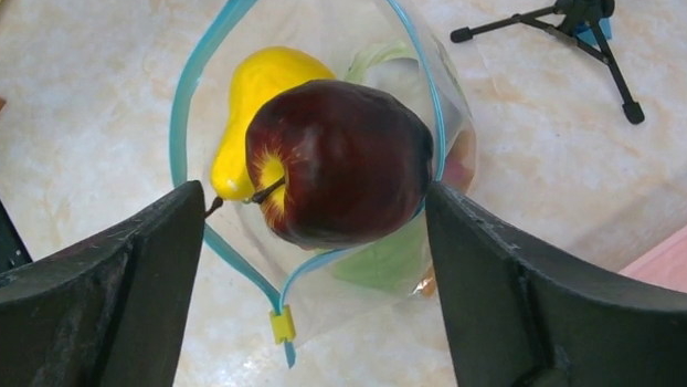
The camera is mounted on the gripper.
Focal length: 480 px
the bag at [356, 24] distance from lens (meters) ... 0.534
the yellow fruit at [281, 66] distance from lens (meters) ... 0.249
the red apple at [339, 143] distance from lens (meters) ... 0.174
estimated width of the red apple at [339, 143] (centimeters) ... 7.6
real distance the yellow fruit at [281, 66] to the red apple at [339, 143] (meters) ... 0.088
